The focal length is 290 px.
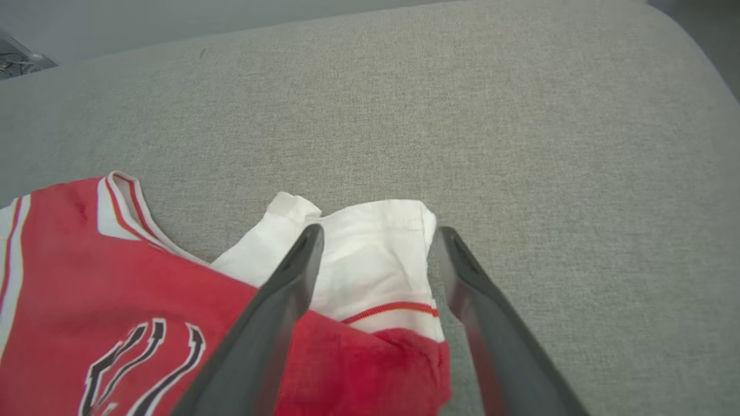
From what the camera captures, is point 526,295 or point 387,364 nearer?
point 387,364

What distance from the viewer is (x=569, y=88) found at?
206mm

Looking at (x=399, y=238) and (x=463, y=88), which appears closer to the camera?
(x=399, y=238)

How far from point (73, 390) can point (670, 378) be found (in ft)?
1.011

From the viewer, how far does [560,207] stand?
0.554 ft

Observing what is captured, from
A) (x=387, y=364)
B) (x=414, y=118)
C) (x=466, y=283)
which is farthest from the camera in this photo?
(x=414, y=118)

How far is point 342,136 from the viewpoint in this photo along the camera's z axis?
0.675 ft

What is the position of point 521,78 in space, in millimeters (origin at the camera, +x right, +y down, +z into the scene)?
(117, -98, 214)

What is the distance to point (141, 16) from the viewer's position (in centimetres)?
49.4

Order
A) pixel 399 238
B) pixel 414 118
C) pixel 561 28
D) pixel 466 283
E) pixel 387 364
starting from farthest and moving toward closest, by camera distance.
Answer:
pixel 561 28, pixel 414 118, pixel 399 238, pixel 387 364, pixel 466 283

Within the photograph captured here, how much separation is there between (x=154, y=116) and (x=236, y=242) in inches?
6.17

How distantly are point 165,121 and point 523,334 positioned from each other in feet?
0.950

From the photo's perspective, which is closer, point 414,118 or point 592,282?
point 592,282

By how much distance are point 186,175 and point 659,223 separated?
31.2cm

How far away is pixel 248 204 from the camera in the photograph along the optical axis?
19.1cm

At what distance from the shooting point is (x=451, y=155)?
190 millimetres

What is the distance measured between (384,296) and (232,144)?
163 mm

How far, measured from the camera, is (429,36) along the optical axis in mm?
247

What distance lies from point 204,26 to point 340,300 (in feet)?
1.956

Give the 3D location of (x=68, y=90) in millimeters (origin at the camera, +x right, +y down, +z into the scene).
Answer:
(-322, -124, 286)

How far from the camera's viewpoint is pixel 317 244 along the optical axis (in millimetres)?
99

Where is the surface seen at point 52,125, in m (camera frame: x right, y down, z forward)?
(-0.308, -0.079, 0.260)

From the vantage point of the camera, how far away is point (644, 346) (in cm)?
13.7
